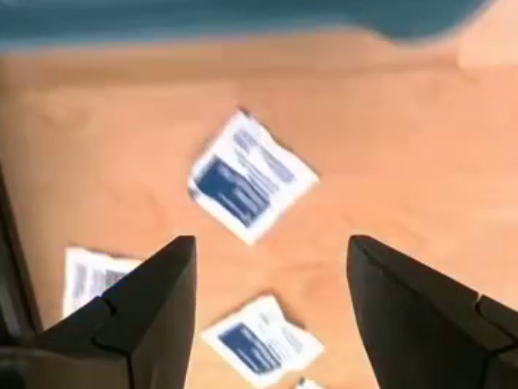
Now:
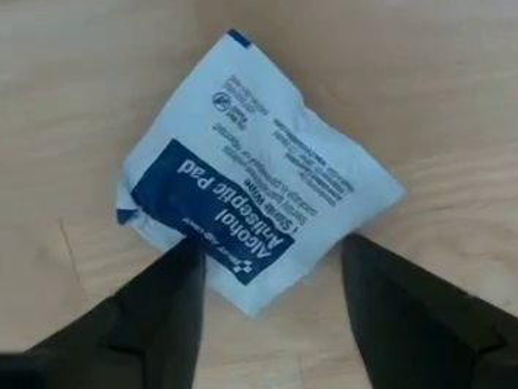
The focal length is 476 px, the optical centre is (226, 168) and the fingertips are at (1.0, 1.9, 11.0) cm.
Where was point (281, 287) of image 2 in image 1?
[263, 231]
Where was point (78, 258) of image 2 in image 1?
[167, 205]
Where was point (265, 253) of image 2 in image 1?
[256, 210]
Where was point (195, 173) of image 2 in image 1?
[224, 171]
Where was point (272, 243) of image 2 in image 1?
[260, 205]
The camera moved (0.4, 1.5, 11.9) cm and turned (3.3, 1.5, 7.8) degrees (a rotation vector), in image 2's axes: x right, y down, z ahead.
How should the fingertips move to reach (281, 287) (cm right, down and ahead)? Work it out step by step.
Match in image 1: (263, 231)
Lens distortion: small, but there's too little parallax to triangulate reliably
Depth ≈ 10.2 cm
Right of the camera = (x − centre x) × depth ÷ focal length = (281 − 226) × 10.2 ÷ 476 = 1.2 cm
Down from the camera = (y − centre y) × depth ÷ focal length = (287 − 168) × 10.2 ÷ 476 = 2.5 cm
From the fingertips = (right, down, depth) − fingertips = (1.2, 2.5, 10.2) − (1.0, 1.9, 11.0) = (0.2, 0.6, -0.8) cm
Is that point where the fingertips would close? yes
